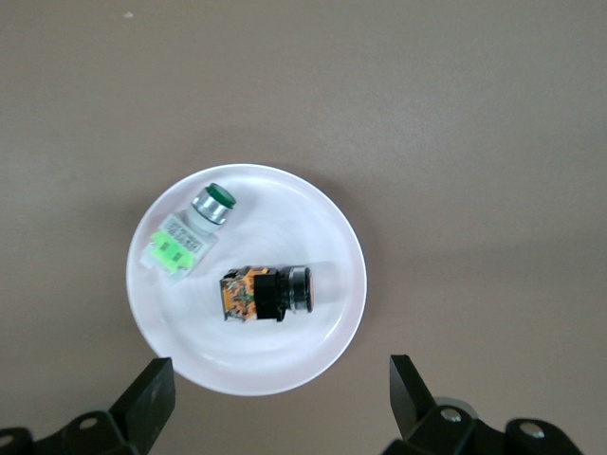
the switch at pixel (185,237) range from camera: 27 centimetres.
the plate at pixel (284,371) to the switch at pixel (185,237) dist: 14 centimetres.
the plate at pixel (284,371) z distance from camera: 30 centimetres.
pixel (566,203) z-depth: 28 centimetres.
pixel (580,395) depth estimate: 31 centimetres.
